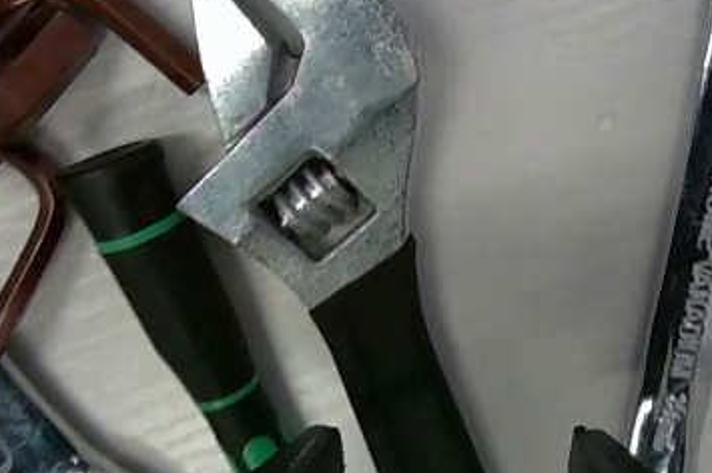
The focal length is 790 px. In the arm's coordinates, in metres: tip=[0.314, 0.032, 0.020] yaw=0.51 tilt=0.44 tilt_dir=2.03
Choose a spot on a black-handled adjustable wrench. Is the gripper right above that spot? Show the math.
Black-handled adjustable wrench: pixel (394, 375)
Going straight down, the gripper lands at: (452, 422)
Gap right in the picture ≈ -0.011 m
Gap up in the picture ≈ 0.012 m
Picture right, in the arm's axes = (cos(yaw), sin(yaw)) = (cos(0.51), sin(0.51)) = (0.873, 0.488)
Picture up, in the arm's axes = (-sin(yaw), cos(yaw)) = (-0.488, 0.873)
Move = gap right × picture right + gap up × picture up = -0.011 × (0.873, 0.488) + 0.012 × (-0.488, 0.873) = (-0.015, 0.005) m
Goal = tip + move = (0.314, 0.032) + (-0.015, 0.005) = (0.299, 0.037) m
Length of the move = √((-0.015)² + 0.005²) = 0.016 m
Lined up (within 0.02 m)? 0.016 < 0.02, so yes
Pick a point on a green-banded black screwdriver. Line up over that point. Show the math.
Green-banded black screwdriver: pixel (185, 323)
Going straight down, the gripper lands at: (452, 422)
Gap right in the picture ≈ -0.046 m
Gap up in the picture ≈ 0.026 m
Picture right, in the arm's axes = (cos(yaw), sin(yaw)) = (cos(0.51), sin(0.51)) = (0.873, 0.488)
Picture up, in the arm's axes = (-sin(yaw), cos(yaw)) = (-0.488, 0.873)
Move = gap right × picture right + gap up × picture up = -0.046 × (0.873, 0.488) + 0.026 × (-0.488, 0.873) = (-0.053, 0.000) m
Goal = tip + move = (0.314, 0.032) + (-0.053, 0.000) = (0.261, 0.032) m
Length of the move = √((-0.053)² + 0.000²) = 0.053 m
Lined up to begin with (within 0.02 m)? 0.053 ≥ 0.02, so no
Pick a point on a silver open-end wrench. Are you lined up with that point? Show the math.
Silver open-end wrench: pixel (700, 239)
Going straight down, the gripper lands at: (452, 422)
Gap right in the picture ≈ 0.046 m
Gap up in the picture ≈ 0.036 m
Picture right, in the arm's axes = (cos(yaw), sin(yaw)) = (cos(0.51), sin(0.51)) = (0.873, 0.488)
Picture up, in the arm's axes = (-sin(yaw), cos(yaw)) = (-0.488, 0.873)
Move = gap right × picture right + gap up × picture up = 0.046 × (0.873, 0.488) + 0.036 × (-0.488, 0.873) = (0.023, 0.054) m
Goal = tip + move = (0.314, 0.032) + (0.023, 0.054) = (0.337, 0.086) m
Length of the move = √(0.023² + 0.054²) = 0.059 m
Lined up (within 0.02 m)? 0.059 ≥ 0.02, so no
